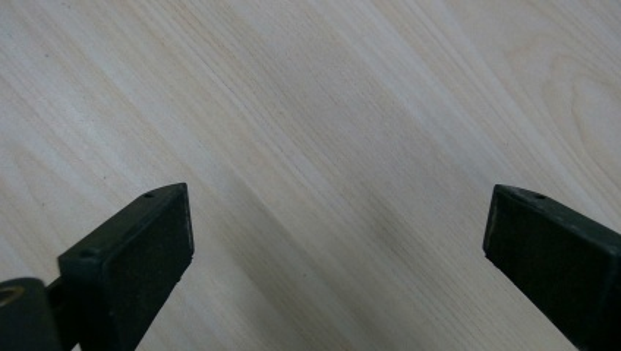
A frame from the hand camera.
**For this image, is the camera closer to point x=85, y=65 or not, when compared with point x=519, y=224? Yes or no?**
No

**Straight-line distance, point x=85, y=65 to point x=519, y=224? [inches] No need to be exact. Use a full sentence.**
A string stretched from point x=85, y=65 to point x=519, y=224 would measure 6 in.

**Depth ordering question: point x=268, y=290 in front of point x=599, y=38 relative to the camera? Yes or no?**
Yes

